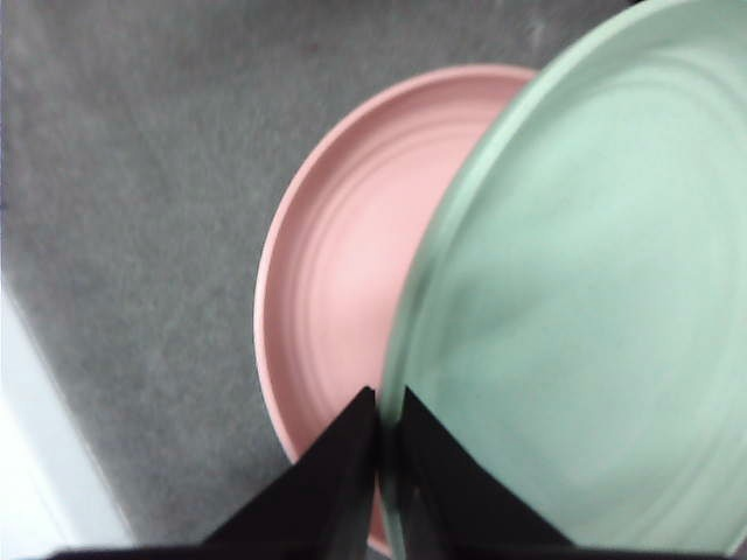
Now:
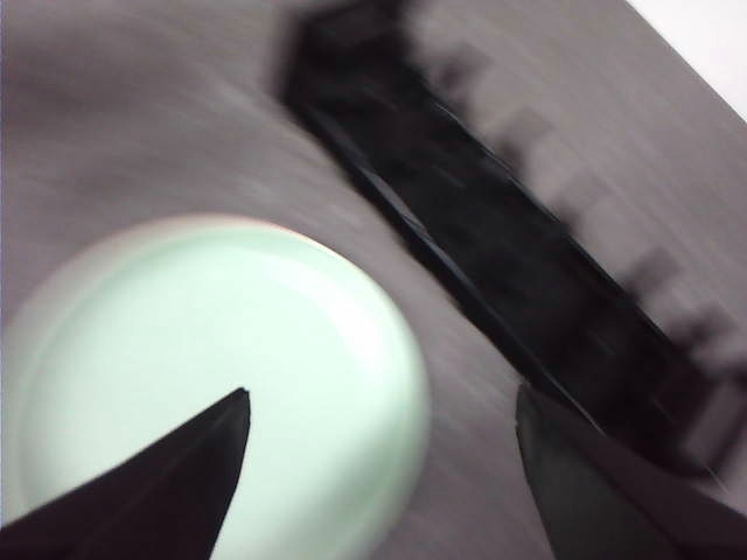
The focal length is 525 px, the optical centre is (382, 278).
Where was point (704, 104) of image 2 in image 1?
out of view
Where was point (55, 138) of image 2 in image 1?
out of view
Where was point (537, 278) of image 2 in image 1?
out of view
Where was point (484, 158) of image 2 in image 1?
out of view
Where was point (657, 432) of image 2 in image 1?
out of view
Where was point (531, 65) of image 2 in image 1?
out of view
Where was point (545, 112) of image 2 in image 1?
out of view
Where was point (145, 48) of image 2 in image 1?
out of view
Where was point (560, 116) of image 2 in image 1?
out of view
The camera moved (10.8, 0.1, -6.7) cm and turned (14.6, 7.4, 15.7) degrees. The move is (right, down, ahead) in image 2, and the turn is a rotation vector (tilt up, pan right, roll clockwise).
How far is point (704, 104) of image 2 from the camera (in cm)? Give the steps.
Match in image 1: out of view, so can't triangulate
Depth by eye ≈ 58.2 cm
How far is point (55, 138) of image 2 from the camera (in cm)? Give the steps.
Match in image 1: out of view, so can't triangulate
Depth by eye ≈ 32.8 cm
